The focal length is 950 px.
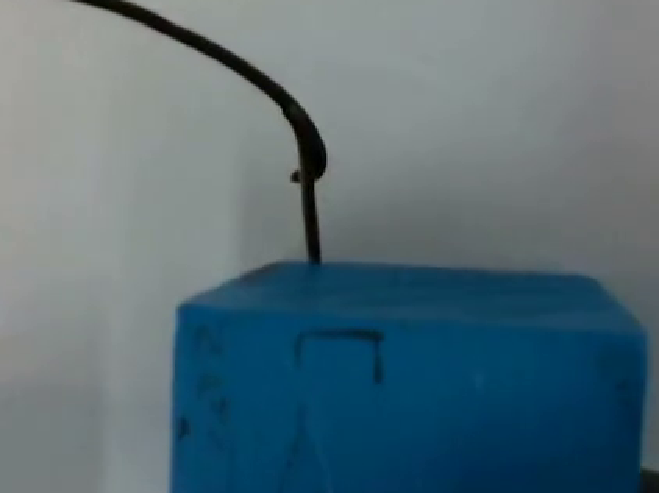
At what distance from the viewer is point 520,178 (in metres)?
0.145

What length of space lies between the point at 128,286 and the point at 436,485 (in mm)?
75

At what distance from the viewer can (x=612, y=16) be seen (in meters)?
0.141

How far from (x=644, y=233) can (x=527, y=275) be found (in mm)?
18

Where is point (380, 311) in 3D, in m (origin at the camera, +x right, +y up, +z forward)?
(0.006, -0.007, 0.106)

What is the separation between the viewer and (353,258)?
0.150 m

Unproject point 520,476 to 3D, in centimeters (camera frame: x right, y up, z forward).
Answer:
(2.0, -2.4, 9.9)

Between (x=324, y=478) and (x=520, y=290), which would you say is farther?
(x=520, y=290)

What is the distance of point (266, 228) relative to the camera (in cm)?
15.3

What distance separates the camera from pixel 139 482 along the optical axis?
0.523ft

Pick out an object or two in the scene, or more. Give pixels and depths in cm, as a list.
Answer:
- blue cube (406,443): 10.0 cm

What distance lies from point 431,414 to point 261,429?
0.018 m

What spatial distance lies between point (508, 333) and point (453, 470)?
1.6 cm

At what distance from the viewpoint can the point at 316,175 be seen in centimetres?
15.0

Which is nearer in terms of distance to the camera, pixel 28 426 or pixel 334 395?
pixel 334 395

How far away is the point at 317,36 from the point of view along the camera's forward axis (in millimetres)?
149

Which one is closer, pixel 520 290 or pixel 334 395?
pixel 334 395

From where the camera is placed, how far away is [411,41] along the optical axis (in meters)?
0.146
